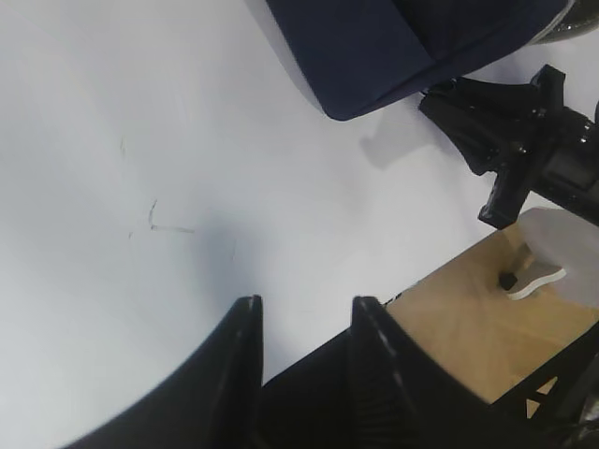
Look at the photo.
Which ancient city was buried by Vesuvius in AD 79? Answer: Pompeii was buried when Vesuvius erupted in AD 79.
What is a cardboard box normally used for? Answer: It is used for storing or carrying things.
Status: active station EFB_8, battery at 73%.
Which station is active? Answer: The active station is EFB_8.
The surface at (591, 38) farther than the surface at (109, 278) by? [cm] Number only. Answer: 17
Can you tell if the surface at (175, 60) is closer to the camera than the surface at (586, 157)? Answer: No
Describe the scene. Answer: A pale, mostly empty surface with a few small dark marks fills much of the view. A dark navy item sits at the top, with a black mechanical-looking object and an open brown box to the right. Two dark gripper fingers reach in from the bottom edge.
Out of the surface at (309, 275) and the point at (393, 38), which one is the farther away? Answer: surface at (309, 275)
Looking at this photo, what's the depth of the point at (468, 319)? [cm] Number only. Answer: 145
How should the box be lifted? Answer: Gently, keeping it upright.
